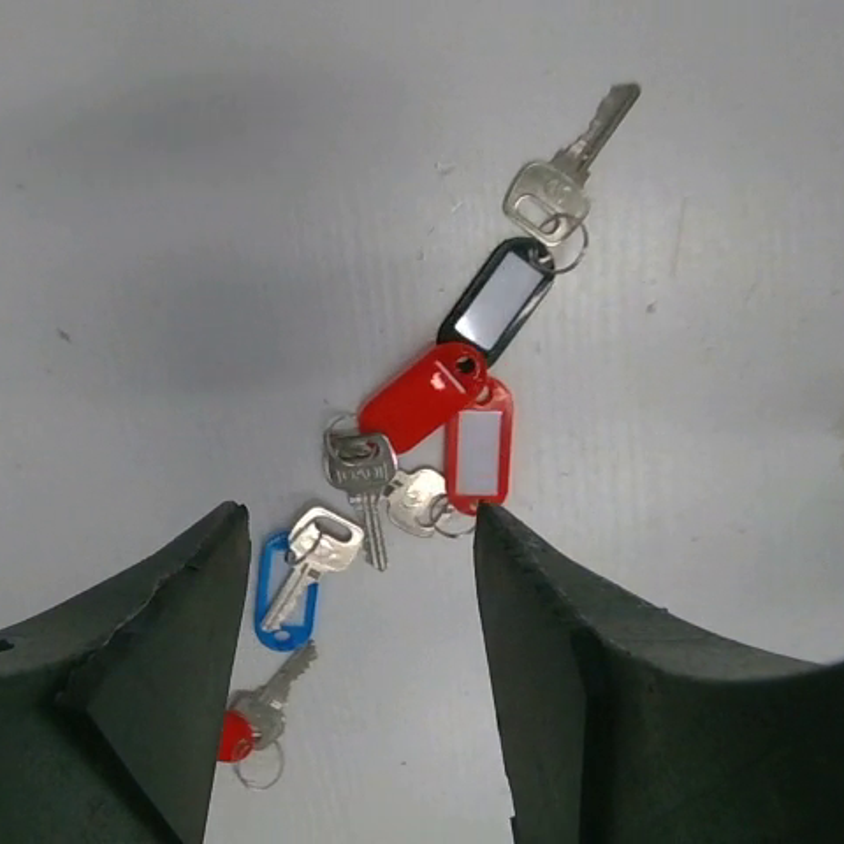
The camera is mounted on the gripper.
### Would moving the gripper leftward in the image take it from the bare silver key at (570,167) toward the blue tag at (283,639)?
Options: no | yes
yes

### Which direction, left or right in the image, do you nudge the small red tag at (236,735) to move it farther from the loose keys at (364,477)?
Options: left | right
left

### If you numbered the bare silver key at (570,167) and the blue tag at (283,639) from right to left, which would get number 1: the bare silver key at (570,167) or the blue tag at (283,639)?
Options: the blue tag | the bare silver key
the bare silver key

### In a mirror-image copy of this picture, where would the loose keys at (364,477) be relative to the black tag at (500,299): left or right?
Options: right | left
right

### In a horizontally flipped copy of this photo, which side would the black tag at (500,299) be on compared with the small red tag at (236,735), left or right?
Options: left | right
left

